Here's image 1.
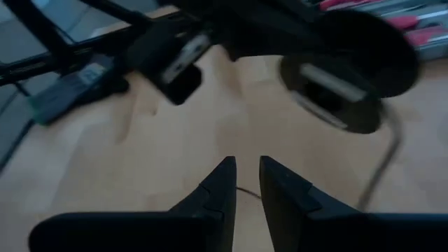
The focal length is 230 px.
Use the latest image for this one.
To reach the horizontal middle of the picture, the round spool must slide left.
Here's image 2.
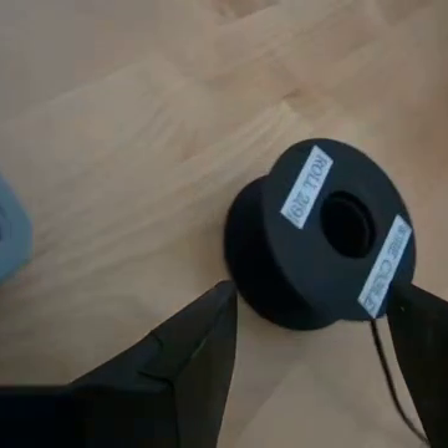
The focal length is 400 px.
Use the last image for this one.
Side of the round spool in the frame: right.
